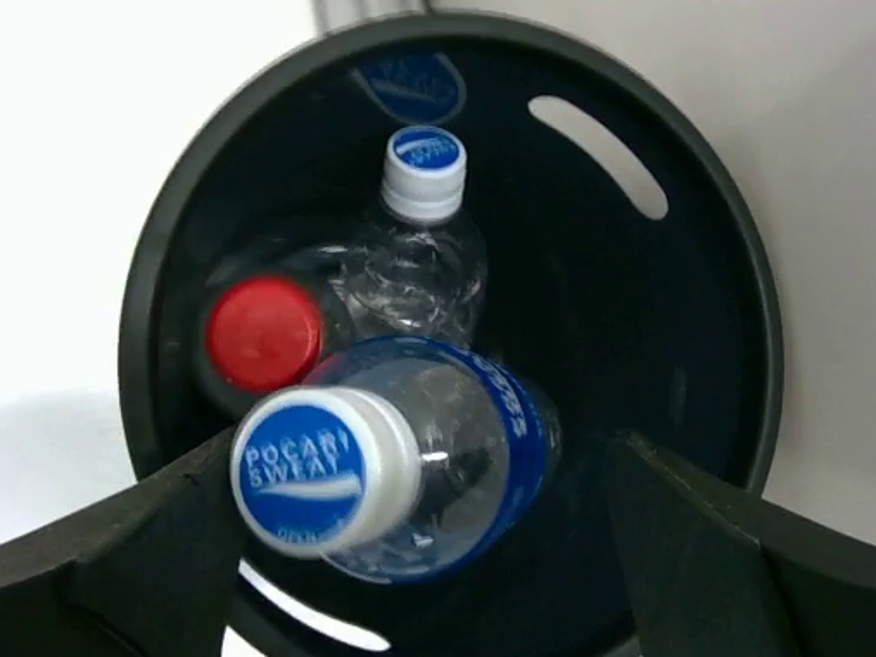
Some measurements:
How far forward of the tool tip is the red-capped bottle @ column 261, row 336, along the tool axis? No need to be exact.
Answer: 4 cm.
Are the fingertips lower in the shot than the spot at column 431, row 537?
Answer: No.
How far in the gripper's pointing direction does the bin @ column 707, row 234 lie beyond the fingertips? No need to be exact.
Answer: 9 cm.
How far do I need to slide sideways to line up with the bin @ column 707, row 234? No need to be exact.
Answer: 9 cm right.
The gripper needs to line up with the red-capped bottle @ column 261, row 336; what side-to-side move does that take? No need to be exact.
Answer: 5 cm left.
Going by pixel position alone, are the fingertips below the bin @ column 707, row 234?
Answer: Yes.
